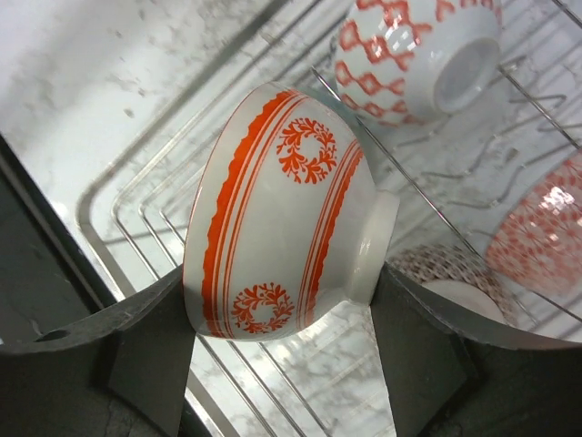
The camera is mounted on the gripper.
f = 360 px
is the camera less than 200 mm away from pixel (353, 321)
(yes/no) No
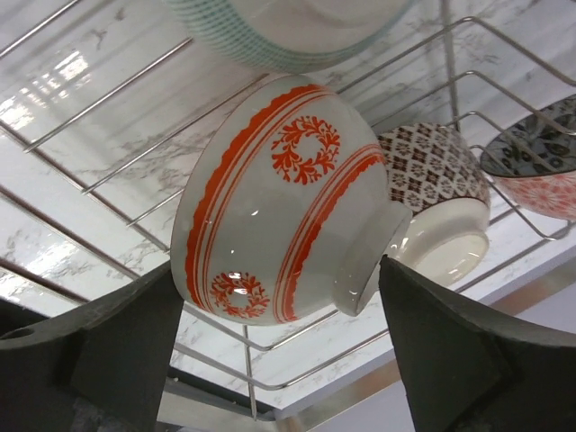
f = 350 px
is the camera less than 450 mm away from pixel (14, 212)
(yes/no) Yes
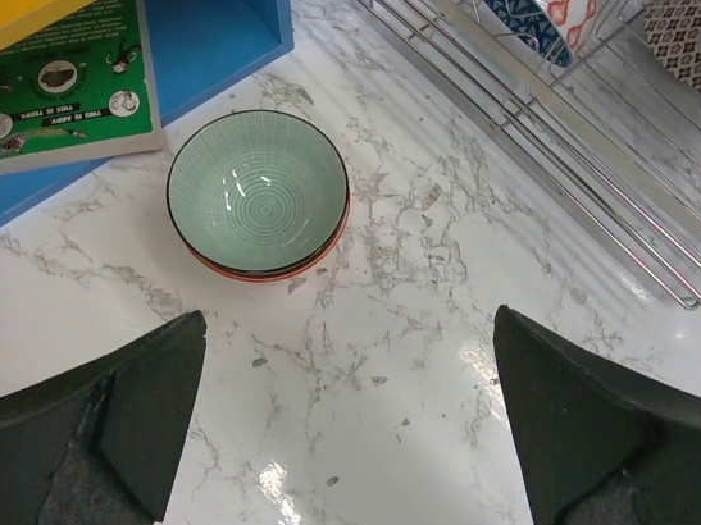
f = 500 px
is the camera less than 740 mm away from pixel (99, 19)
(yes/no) Yes
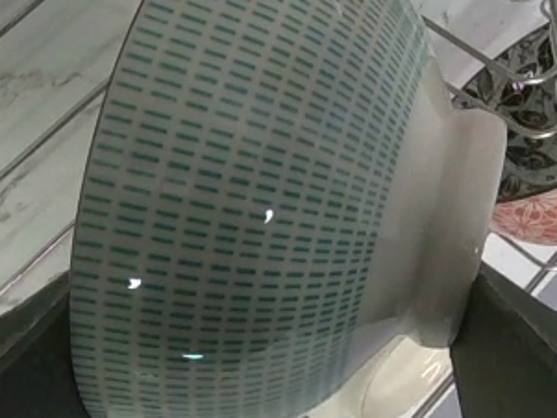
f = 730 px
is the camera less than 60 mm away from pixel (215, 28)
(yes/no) No
